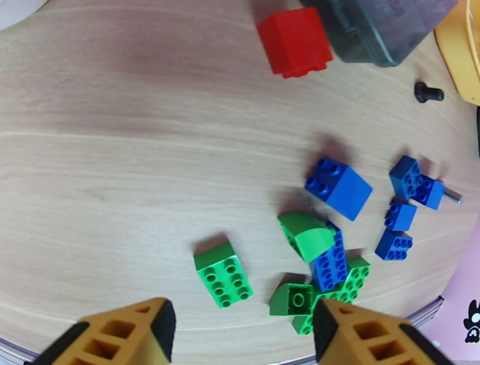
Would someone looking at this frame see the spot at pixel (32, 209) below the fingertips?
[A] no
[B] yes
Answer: A
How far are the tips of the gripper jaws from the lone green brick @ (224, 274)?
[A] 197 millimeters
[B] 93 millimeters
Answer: B
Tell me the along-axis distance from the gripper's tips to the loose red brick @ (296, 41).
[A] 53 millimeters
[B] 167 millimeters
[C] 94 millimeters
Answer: C
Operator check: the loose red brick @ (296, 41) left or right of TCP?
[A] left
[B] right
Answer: B
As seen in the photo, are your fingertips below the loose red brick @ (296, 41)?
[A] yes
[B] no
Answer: A
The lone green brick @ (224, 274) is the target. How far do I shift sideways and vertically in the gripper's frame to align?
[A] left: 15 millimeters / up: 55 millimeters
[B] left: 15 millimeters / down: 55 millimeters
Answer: B
